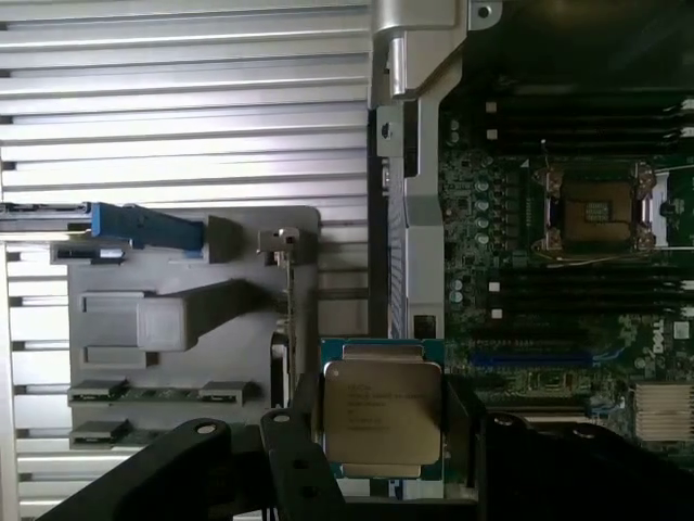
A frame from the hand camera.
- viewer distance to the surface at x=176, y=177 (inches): 14
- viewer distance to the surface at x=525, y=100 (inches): 13
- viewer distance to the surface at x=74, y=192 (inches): 15
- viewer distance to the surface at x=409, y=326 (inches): 8
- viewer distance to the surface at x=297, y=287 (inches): 14
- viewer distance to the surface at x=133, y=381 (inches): 14
